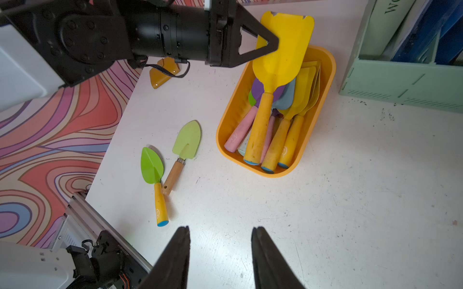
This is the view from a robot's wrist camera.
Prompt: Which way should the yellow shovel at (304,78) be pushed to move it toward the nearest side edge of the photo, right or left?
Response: right

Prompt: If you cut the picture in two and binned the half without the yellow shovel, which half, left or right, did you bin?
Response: left

